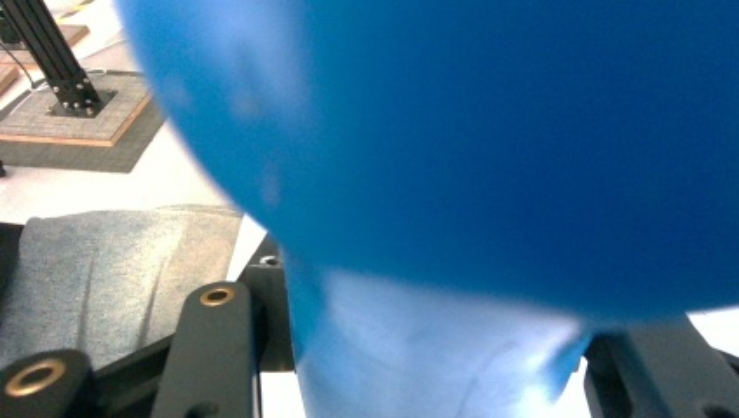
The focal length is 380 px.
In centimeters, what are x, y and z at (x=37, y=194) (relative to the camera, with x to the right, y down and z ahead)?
(-94.1, -4.0, 106.7)

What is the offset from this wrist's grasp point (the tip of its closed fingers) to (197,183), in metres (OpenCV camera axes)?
(-0.518, -0.080, 1.011)

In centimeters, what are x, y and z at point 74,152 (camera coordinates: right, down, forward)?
(-92.9, -17.7, 118.3)

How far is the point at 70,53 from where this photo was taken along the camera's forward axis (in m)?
1.18

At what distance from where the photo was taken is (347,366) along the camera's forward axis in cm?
7.0

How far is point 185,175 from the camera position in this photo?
45.17 inches

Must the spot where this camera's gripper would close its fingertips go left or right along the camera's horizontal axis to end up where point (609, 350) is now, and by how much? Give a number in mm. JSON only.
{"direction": "right", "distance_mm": 34}

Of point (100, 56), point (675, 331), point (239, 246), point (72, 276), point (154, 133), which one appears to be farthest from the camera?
point (100, 56)

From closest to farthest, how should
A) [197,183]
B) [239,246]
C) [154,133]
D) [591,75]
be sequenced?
[591,75], [239,246], [197,183], [154,133]

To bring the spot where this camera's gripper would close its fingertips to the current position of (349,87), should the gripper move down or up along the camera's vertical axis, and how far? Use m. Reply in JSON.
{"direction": "up", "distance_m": 0.019}

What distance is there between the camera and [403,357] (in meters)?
0.06

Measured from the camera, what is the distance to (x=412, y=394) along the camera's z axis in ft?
0.23

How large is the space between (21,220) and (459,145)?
1348 millimetres

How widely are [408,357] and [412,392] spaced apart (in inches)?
0.42

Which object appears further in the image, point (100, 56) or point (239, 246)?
point (100, 56)

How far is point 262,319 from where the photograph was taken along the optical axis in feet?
0.26

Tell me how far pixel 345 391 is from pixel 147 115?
151.8 centimetres

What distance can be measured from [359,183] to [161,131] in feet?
4.73

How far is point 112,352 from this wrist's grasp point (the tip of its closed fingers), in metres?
0.30

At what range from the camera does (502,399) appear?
69mm

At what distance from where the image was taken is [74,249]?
0.32 meters

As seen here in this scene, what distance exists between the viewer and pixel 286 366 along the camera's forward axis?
0.08 metres

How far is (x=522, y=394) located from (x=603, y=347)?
0.02 metres

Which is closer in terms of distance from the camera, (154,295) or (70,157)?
(154,295)

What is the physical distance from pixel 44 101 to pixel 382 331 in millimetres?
1714

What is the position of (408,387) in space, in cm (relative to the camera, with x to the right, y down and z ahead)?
(0.7, 3.3, 6.9)
